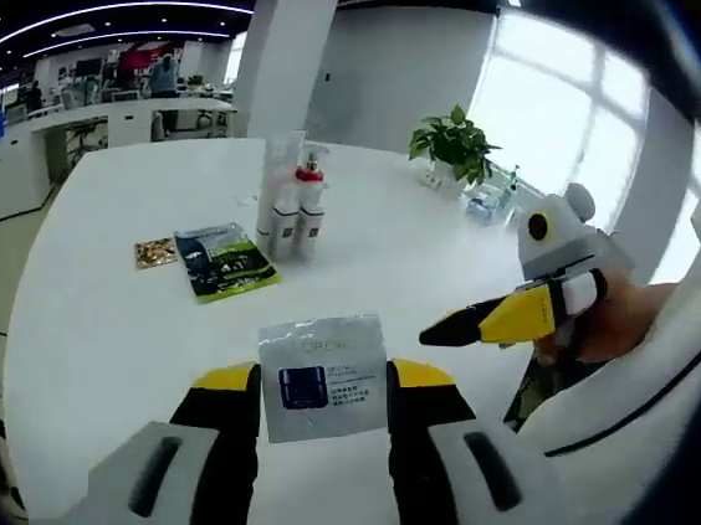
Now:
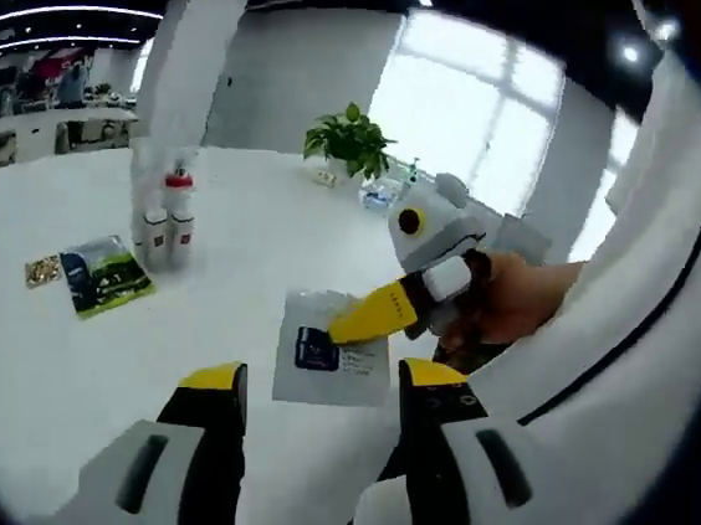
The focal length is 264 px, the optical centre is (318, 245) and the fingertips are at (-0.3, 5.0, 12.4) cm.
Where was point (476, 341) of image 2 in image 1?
[570, 358]
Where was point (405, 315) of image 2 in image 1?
[547, 325]
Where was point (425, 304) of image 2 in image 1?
[559, 316]
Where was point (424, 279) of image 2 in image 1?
[563, 291]
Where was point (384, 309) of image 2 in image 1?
[532, 316]
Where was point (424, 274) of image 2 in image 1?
[563, 286]
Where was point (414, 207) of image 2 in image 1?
[545, 215]
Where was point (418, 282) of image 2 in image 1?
[558, 293]
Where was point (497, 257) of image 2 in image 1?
[609, 274]
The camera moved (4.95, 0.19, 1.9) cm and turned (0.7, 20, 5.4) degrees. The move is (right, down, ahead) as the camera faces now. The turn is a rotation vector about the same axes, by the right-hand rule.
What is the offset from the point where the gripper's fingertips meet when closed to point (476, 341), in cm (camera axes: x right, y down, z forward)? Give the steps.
Same point in image 1: (570, 358)
Lens distortion: too large to triangulate
Estimated depth ≈ 18.8 cm
Right of the camera ≈ 13.7 cm
Down from the camera ≈ 8.4 cm
From the fingertips = (right, down, depth) - fingertips = (13.7, 8.4, 18.8) - (-0.3, 5.0, 12.4) = (14.0, 3.4, 6.4) cm
Would the fingertips close on that exact spot? no
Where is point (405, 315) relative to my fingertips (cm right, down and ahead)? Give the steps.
Same point in image 1: (547, 325)
Lens distortion: too large to triangulate
Estimated depth ≈ 13.1 cm
Right of the camera ≈ 4.6 cm
Down from the camera ≈ 3.7 cm
From the fingertips = (right, down, depth) - fingertips = (4.6, 3.7, 13.1) - (-0.3, 5.0, 12.4) = (4.9, -1.3, 0.7) cm
Would the fingertips close on that exact spot? maybe
